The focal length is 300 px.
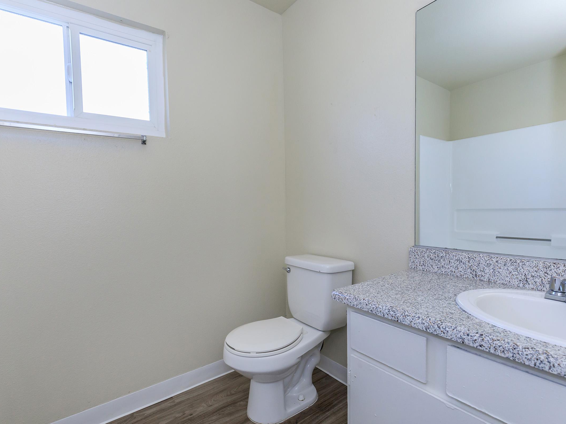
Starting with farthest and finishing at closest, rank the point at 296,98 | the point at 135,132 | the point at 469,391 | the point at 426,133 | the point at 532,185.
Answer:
the point at 296,98
the point at 135,132
the point at 426,133
the point at 532,185
the point at 469,391

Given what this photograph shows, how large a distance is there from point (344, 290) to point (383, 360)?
0.82 ft

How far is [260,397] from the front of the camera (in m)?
1.48

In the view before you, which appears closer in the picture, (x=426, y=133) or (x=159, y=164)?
(x=426, y=133)

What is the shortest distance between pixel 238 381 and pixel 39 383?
1.00 meters

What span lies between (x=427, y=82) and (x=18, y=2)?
1885mm

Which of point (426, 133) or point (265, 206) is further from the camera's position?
point (265, 206)

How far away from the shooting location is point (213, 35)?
1.85 metres

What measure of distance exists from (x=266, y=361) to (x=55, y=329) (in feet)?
3.31

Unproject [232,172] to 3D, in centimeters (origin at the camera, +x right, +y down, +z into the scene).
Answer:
(-33, -26, 194)

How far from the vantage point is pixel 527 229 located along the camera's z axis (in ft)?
3.56

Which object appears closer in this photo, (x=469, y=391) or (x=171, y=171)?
(x=469, y=391)

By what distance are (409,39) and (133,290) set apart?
187cm

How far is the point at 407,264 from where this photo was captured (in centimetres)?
144

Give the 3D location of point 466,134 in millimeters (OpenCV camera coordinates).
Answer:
(751, -319, 1238)

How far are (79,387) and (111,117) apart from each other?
1.38 m

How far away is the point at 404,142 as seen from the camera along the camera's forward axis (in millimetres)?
1429

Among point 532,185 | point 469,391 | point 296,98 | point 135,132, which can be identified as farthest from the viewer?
point 296,98

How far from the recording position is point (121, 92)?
1630 mm

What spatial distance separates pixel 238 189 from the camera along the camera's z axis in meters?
1.97

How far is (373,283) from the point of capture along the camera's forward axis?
3.83ft

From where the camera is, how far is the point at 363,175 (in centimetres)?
162

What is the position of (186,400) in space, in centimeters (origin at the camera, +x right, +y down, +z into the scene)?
(-54, 105, 166)
